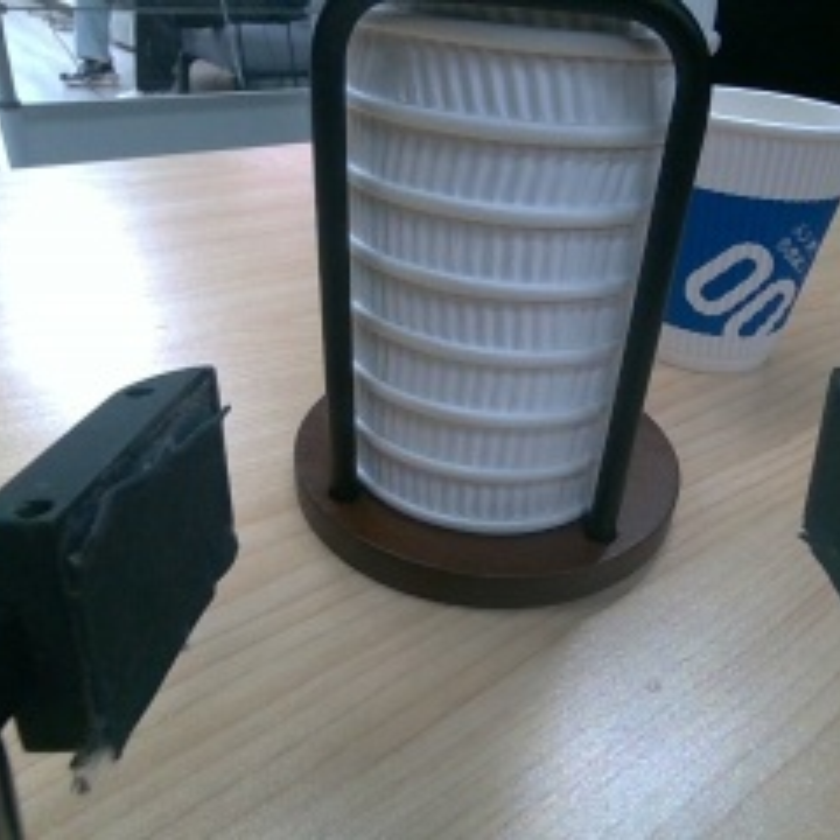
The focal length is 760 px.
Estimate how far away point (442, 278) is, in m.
0.151
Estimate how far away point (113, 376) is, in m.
0.254
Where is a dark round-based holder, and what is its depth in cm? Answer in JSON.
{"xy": [547, 568], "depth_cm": 17.6}
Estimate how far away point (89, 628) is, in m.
0.070
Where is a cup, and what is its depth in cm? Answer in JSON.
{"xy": [785, 141], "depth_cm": 23.5}
